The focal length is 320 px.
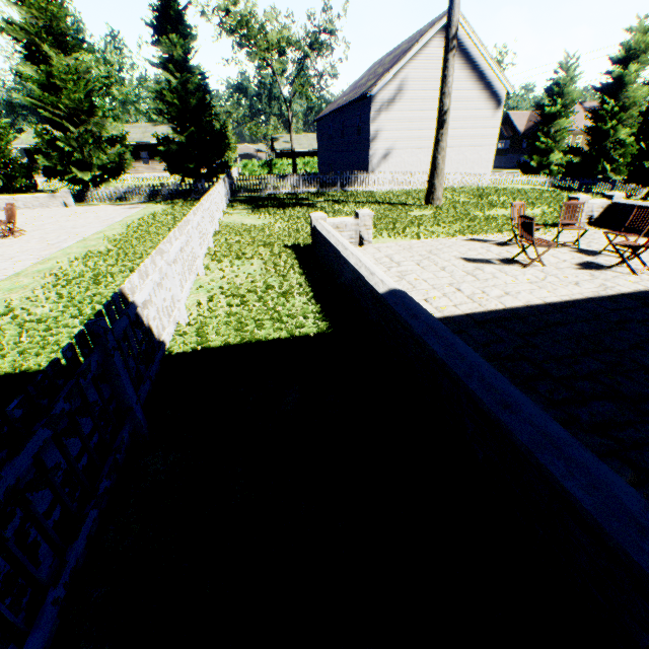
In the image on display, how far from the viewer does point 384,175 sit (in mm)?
23016

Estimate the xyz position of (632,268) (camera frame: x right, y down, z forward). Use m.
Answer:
(6.52, -1.19, 6.87)

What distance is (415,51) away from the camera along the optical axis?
68.2 ft

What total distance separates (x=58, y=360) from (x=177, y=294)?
10.7 feet

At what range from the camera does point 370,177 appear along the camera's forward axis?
23.0 metres

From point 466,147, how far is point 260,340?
1051 inches

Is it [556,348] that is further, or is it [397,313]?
[556,348]

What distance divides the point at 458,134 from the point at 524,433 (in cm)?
2788

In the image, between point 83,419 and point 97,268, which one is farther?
point 97,268

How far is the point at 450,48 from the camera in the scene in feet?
43.9

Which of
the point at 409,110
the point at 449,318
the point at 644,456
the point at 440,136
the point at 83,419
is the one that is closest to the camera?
the point at 83,419

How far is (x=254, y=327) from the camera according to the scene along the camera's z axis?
5.37 metres

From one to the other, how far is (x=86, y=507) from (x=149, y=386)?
151 cm

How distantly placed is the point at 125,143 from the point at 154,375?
86.0 ft

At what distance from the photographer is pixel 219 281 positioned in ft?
24.7

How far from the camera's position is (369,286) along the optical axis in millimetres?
4863

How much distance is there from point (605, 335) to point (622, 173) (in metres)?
31.8

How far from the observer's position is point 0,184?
67.5ft

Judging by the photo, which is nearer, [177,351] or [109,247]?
[177,351]

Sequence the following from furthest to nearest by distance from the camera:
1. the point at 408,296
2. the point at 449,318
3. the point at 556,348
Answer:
1. the point at 449,318
2. the point at 556,348
3. the point at 408,296

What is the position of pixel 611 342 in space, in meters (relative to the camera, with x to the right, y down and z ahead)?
(4.07, 0.25, 4.60)

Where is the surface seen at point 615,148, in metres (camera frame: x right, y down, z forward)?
(22.75, -13.77, 25.41)

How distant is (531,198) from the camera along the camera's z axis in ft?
56.2
